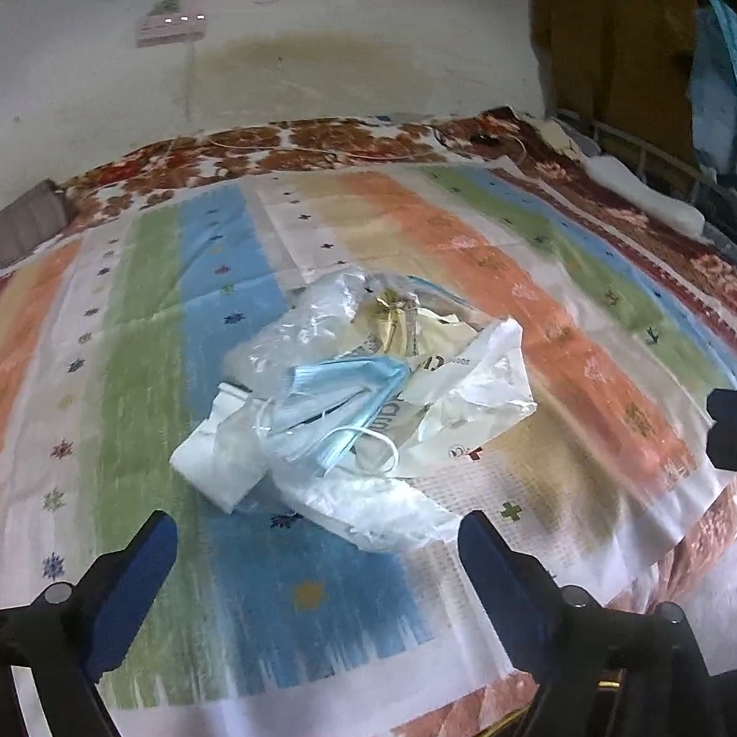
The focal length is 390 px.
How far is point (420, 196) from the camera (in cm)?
61.5
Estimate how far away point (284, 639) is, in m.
0.20
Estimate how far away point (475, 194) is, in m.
0.64
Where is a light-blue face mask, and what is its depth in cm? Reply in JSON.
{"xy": [323, 406], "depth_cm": 21.9}
